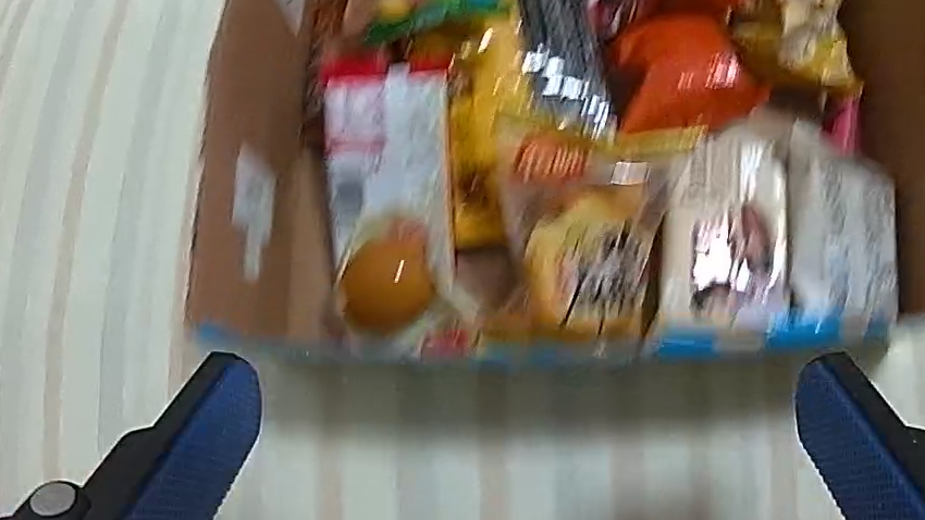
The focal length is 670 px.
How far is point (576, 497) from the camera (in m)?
0.28
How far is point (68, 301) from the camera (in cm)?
30.0
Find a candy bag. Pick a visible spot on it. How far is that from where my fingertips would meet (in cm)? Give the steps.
Where the fingertips would meet: at (524, 335), depth ≈ 13.1 cm
Candy bag: at (686, 75), depth ≈ 31.1 cm
Forward = object depth − fingertip depth = 31.1 − 13.1 = 18.0 cm
Right of the fingertips ≈ 7.7 cm
Down from the fingertips ≈ -7.6 cm
Distance = √(forward² + right² + down²) = √(18.0² + 7.7² + (-7.6)²) = 21.0 cm
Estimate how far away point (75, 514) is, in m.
0.06
